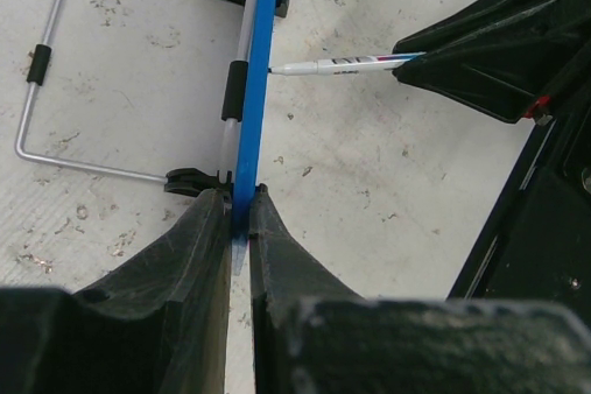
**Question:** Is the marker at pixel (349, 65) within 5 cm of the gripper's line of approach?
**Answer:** Nope

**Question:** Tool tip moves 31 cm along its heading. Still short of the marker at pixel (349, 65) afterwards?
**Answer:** Nope

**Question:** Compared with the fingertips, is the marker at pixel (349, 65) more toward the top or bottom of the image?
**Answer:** Top

